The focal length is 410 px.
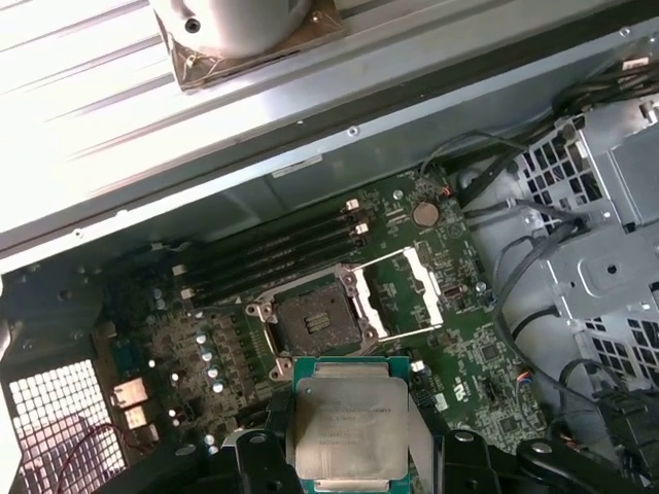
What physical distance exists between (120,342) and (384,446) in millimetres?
258

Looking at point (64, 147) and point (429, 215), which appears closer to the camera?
point (429, 215)

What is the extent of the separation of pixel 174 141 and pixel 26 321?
0.673ft

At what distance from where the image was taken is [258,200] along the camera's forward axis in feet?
0.891

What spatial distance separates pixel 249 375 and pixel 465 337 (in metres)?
0.176

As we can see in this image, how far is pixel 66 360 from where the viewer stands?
0.273 meters

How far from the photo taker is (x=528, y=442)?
0.109m

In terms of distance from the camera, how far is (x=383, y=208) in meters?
0.339

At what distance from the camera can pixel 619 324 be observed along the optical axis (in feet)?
0.957

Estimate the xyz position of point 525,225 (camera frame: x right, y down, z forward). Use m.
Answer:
(0.170, -0.022, 0.348)

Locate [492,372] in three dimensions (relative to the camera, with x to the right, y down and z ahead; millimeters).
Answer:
(133, 97, 327)

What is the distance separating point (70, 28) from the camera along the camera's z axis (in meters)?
0.381

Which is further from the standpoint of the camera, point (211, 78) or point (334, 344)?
point (211, 78)

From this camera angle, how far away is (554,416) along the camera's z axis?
0.333 metres

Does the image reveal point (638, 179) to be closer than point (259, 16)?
Yes

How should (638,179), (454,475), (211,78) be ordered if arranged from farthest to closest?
1. (211,78)
2. (638,179)
3. (454,475)

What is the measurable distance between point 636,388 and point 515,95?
232mm

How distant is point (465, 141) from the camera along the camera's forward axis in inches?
12.73

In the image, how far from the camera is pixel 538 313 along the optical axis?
33.3 centimetres

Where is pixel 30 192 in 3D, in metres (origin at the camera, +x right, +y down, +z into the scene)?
(-0.268, -0.053, 0.366)

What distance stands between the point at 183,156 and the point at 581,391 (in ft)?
1.305

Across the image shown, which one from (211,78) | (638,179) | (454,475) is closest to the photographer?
(454,475)

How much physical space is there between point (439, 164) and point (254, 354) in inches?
8.61
